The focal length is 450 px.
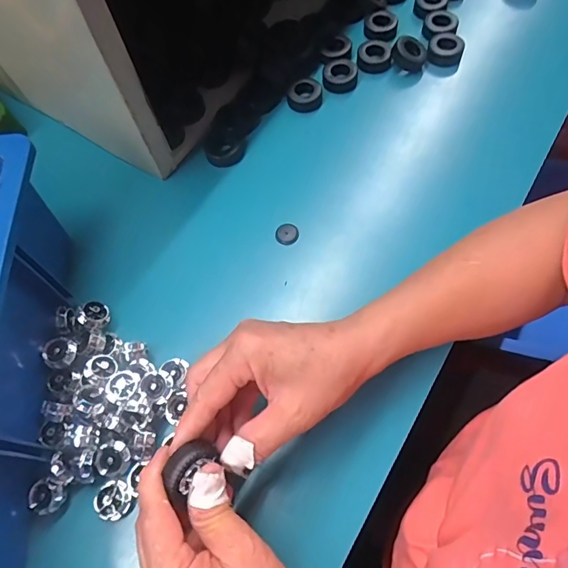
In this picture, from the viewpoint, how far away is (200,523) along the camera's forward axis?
262mm

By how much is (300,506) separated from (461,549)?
0.363 ft

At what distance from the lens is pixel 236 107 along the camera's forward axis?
19.54 inches

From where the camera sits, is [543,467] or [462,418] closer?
[543,467]

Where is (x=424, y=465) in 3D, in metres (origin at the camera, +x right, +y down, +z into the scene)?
(0.152, 0.197, 0.489)

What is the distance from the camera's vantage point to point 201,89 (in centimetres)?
49.6

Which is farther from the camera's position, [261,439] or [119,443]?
[119,443]

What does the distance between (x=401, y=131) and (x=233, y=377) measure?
0.336 meters

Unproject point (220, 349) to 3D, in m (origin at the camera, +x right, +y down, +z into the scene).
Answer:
(-0.042, 0.043, 0.294)

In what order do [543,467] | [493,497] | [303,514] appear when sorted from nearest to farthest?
[543,467], [493,497], [303,514]

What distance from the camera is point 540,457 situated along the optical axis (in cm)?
23.5

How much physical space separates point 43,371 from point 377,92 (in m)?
0.435

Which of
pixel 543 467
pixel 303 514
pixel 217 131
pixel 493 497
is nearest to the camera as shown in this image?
pixel 543 467

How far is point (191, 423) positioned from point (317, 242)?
0.211 meters

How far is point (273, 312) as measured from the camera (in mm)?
393

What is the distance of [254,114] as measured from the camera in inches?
19.64

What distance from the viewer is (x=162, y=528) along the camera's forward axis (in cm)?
25.0

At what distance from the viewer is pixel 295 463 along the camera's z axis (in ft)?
1.113

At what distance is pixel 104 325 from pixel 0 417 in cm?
10.6

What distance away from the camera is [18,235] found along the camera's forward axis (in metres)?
0.325

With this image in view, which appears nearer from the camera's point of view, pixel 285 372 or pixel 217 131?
pixel 285 372

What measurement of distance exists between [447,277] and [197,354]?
214 mm

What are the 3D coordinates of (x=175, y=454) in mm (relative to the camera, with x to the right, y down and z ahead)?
(-67, 105, 277)
